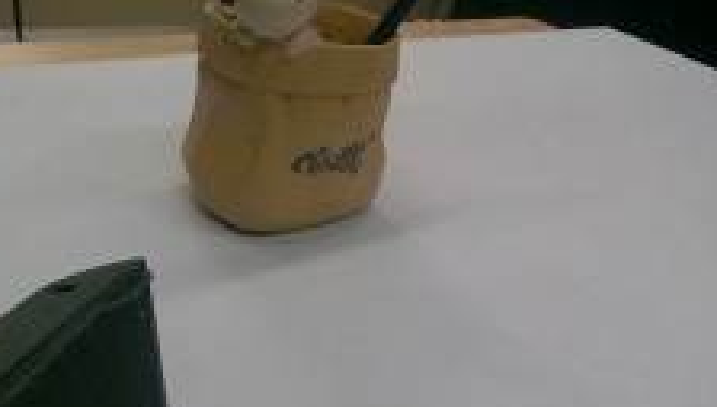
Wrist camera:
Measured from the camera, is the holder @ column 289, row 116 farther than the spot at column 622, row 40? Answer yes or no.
no
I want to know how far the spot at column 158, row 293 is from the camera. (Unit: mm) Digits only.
245
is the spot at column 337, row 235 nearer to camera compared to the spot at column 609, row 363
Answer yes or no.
no
